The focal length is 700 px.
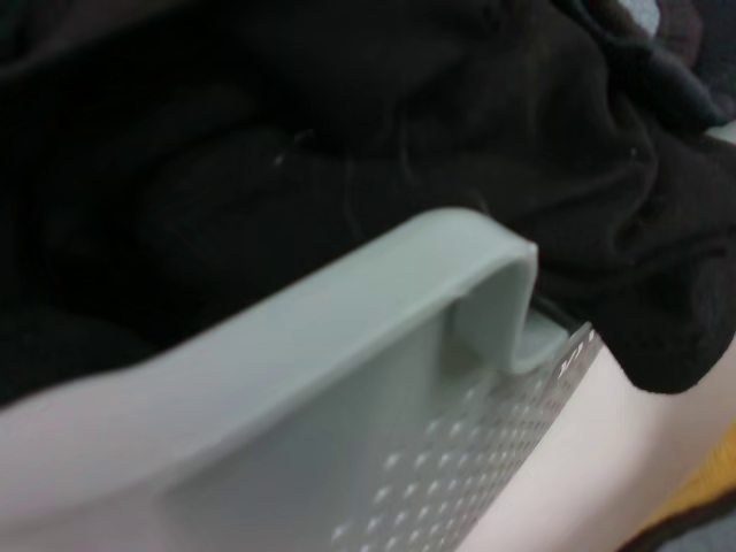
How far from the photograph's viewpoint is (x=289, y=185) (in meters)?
0.094

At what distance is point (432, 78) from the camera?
9.5 centimetres

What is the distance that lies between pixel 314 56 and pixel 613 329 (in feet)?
0.215

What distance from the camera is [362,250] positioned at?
7.4cm

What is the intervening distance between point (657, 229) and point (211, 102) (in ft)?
0.226

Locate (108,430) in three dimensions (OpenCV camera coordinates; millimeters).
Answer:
(-21, 12, 58)

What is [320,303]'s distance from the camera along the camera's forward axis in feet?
0.223

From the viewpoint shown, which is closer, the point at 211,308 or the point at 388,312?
the point at 388,312

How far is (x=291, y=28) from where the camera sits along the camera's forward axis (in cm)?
8.7

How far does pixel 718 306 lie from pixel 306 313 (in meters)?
0.078

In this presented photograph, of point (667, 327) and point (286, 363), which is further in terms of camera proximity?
point (667, 327)

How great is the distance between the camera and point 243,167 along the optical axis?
9.4 cm

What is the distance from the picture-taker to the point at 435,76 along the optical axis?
9.5 cm

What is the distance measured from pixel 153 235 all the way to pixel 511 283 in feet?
0.160

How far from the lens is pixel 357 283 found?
2.76 inches

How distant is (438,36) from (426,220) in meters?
0.030

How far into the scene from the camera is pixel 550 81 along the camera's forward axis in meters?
0.109

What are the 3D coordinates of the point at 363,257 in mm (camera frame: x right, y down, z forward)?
(0, -2, 73)

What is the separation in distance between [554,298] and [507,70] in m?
0.035

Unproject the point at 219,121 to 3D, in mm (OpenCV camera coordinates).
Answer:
(-19, -21, 94)
